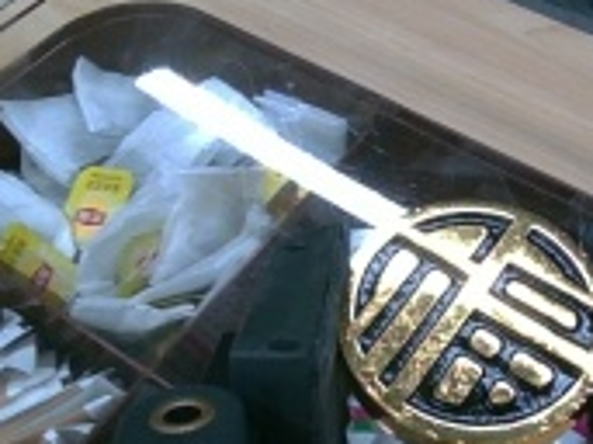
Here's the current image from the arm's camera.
For this image, determine the depth of the spot at pixel x=258, y=386. Use mm. Tell me briefly. -> Estimated at 73 millimetres.
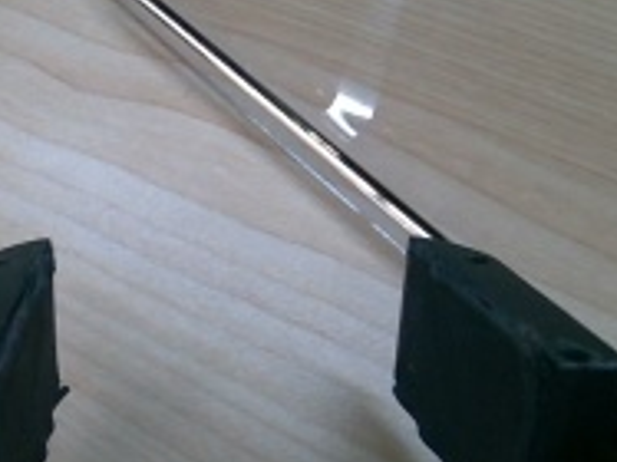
For this image, determine the depth of the spot at pixel x=272, y=97. Use mm. Tell me briefly. -> Estimated at 146 millimetres.
